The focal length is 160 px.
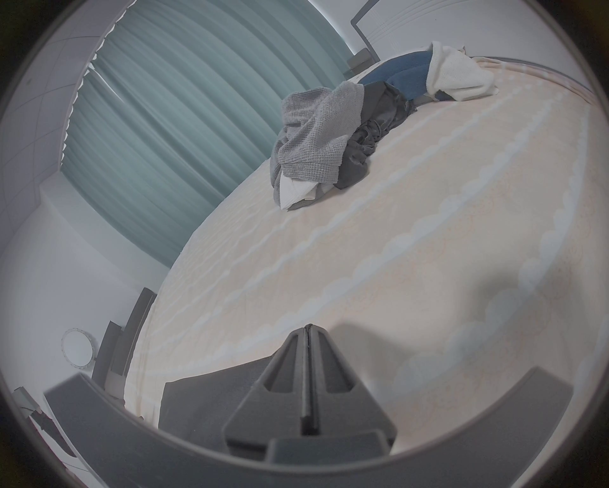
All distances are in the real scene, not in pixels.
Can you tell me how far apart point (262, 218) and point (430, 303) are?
0.307 m

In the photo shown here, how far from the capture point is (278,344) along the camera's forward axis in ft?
0.417

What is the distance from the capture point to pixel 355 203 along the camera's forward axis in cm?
17.7

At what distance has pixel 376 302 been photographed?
101mm

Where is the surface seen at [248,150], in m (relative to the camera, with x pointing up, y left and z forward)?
(0.814, 0.482, 1.262)

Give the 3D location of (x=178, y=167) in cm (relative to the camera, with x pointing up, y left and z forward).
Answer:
(73.8, 120.5, 124.4)

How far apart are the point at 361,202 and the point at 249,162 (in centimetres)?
146.0

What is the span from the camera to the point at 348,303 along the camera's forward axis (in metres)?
0.113

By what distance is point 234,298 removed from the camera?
21.5cm

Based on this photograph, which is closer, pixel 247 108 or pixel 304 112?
pixel 304 112

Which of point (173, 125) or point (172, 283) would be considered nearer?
point (172, 283)

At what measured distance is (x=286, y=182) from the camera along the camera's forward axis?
0.240 meters

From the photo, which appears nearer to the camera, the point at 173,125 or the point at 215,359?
the point at 215,359

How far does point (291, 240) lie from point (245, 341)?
131mm

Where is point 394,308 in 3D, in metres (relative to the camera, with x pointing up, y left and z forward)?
(-0.040, -0.056, 0.091)

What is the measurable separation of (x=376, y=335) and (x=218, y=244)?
18.32 inches

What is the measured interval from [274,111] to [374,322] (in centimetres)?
150.5

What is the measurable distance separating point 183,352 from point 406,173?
1.402ft

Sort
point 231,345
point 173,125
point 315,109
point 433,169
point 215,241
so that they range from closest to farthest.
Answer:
point 433,169 < point 231,345 < point 315,109 < point 215,241 < point 173,125

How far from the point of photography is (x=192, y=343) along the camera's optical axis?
21.9 centimetres

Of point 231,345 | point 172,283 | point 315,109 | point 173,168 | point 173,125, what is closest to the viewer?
point 231,345

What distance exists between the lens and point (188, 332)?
0.823 feet

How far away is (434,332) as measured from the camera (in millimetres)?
68
